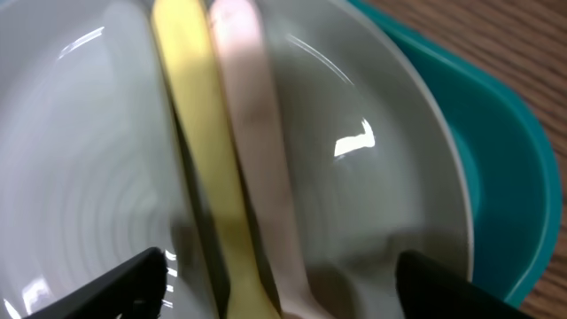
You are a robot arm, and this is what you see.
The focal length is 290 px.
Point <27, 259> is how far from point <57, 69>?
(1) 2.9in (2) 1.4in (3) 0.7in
1
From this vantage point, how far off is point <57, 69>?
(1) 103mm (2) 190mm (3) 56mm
1
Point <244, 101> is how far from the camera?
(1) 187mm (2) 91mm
2
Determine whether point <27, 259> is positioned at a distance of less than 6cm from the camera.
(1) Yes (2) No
2
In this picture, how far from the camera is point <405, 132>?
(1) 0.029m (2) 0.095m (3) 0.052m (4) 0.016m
2
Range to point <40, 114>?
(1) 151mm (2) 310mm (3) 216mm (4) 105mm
4
